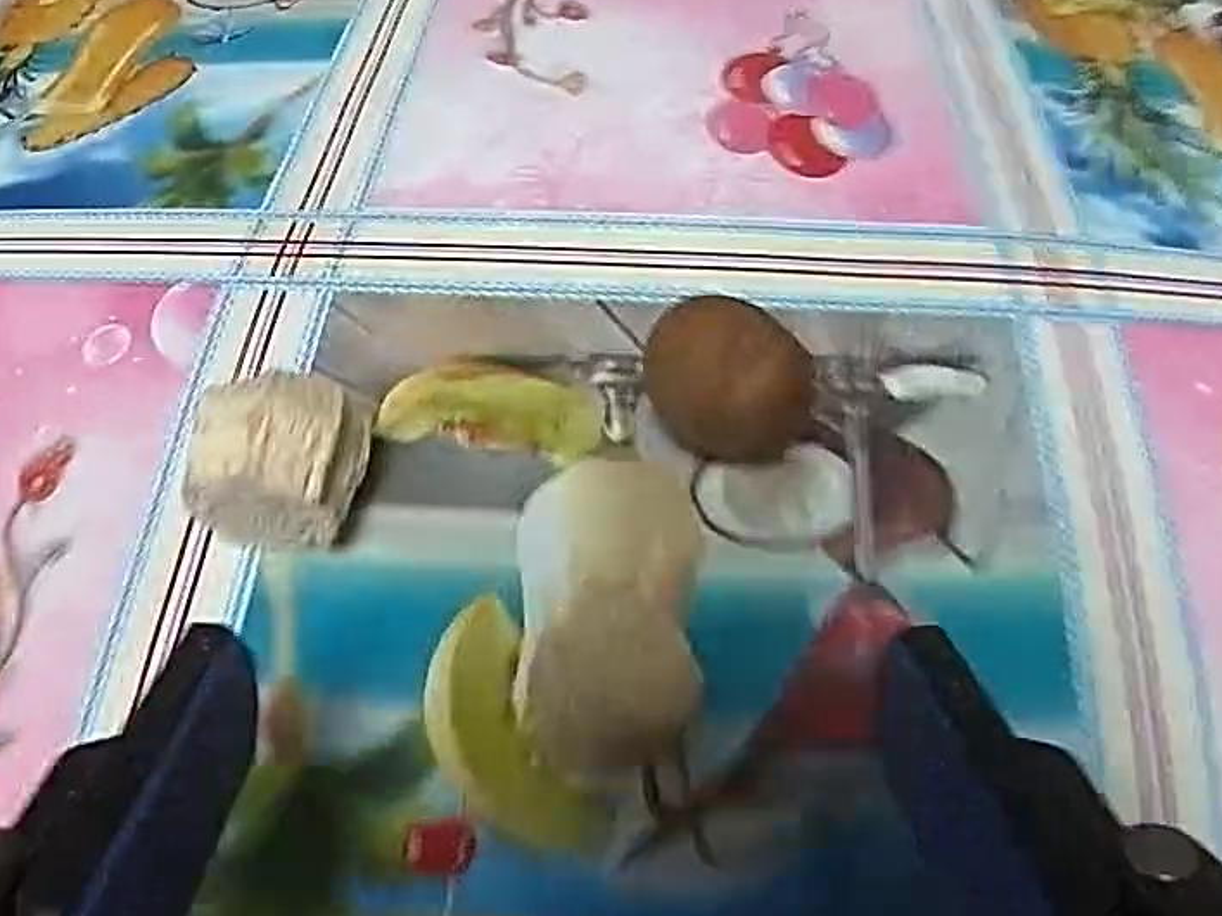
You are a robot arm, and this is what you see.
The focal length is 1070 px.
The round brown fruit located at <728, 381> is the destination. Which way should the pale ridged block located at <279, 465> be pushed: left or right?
Right

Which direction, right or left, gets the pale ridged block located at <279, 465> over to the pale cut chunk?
Right

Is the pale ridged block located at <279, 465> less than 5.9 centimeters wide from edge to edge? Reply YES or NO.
YES

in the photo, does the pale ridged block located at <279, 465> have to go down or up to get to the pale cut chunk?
Down

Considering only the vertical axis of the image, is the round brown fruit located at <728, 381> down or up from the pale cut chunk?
Up

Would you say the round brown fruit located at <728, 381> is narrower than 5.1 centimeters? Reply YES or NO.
YES

